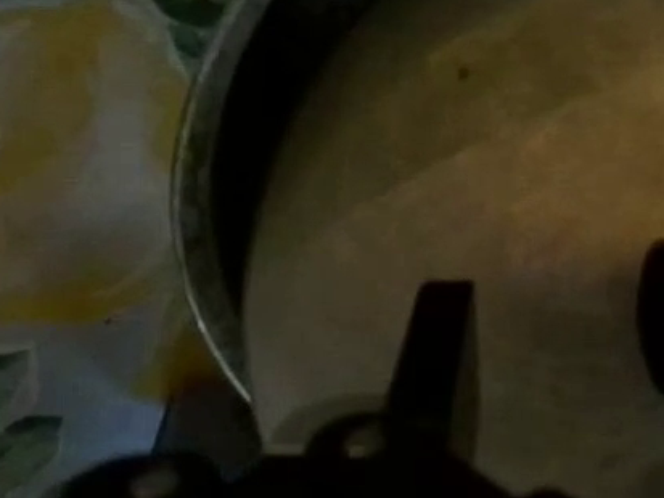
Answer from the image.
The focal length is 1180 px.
In this image, the depth of the spot at <7, 177> is roughly 0.27 metres.
The segment joining the spot at <341, 407> and the spot at <8, 286> has a length of 0.11 metres.
The depth of the spot at <341, 407> is 0.20 metres.
The 3D distance between the spot at <557, 379> and the spot at <37, 5> comes to 0.12 metres.
